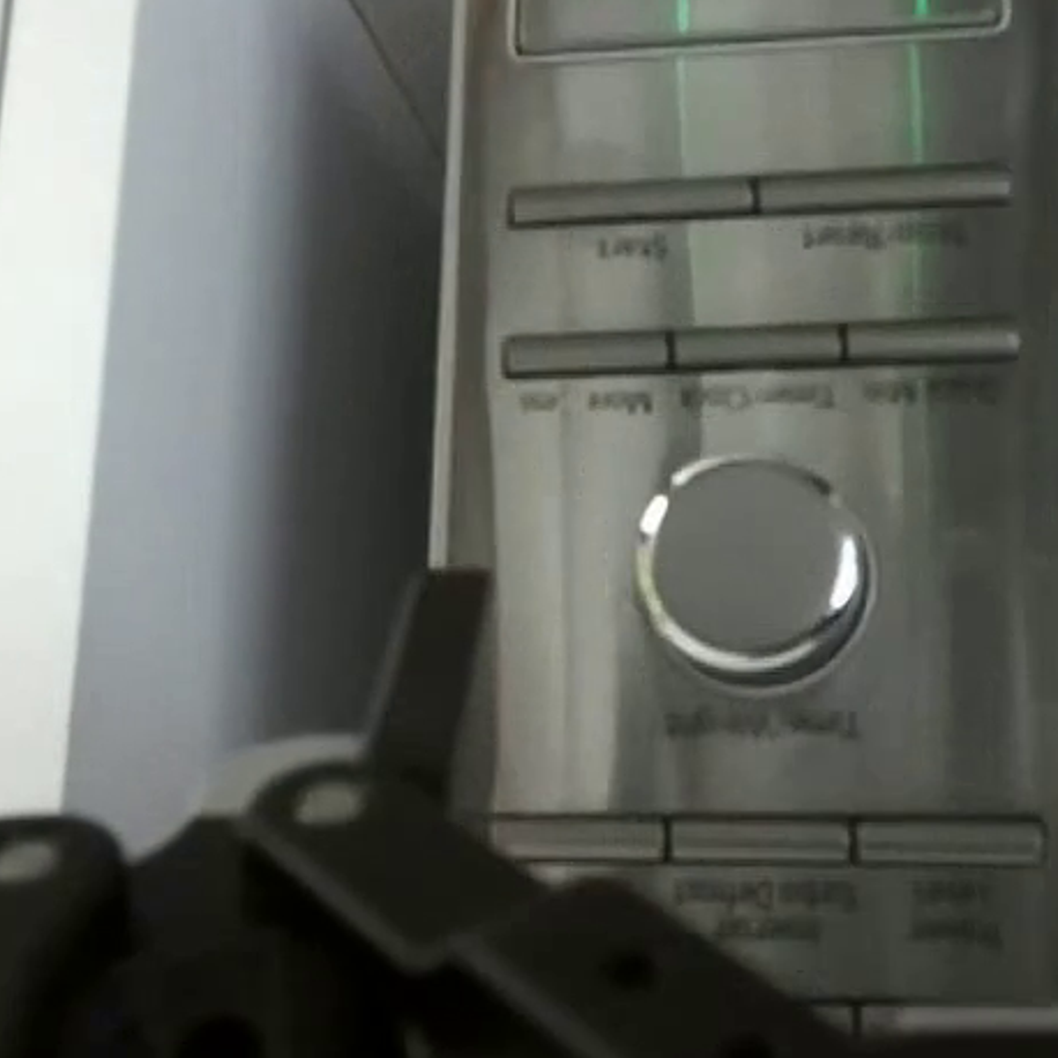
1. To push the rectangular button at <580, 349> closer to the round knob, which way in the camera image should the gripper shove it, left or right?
right
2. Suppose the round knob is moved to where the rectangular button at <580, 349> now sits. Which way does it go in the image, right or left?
left
